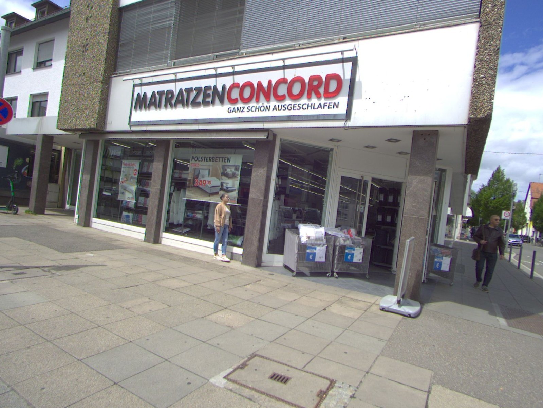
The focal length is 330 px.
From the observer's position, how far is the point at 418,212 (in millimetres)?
5805

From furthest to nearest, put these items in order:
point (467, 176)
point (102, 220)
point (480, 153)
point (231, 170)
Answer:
point (102, 220), point (467, 176), point (231, 170), point (480, 153)

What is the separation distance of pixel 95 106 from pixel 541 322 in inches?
452

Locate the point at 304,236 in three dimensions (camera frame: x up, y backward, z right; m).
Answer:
(-0.64, -6.93, 0.69)

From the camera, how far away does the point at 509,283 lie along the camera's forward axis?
9.70 meters

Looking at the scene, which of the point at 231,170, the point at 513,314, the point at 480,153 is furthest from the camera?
the point at 231,170

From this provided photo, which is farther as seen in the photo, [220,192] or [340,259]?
[220,192]

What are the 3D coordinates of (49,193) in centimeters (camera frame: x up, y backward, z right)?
(45, -1531, -1032)

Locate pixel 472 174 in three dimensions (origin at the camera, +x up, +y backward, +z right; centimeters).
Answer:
(76, -921, 542)

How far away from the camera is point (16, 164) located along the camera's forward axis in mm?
14343

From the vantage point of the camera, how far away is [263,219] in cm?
743

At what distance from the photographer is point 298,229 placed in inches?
318

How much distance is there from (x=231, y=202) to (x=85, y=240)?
3.76m

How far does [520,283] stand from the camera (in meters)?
10.0

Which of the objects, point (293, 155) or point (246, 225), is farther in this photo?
point (293, 155)

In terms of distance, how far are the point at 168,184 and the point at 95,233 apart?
2683 millimetres

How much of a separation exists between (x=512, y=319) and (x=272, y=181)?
503cm

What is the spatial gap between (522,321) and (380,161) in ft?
13.7

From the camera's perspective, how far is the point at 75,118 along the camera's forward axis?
399 inches

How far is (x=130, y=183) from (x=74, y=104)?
2.96m

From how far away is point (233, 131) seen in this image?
24.8 feet

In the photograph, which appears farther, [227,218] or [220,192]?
[220,192]

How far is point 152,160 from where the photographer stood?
423 inches
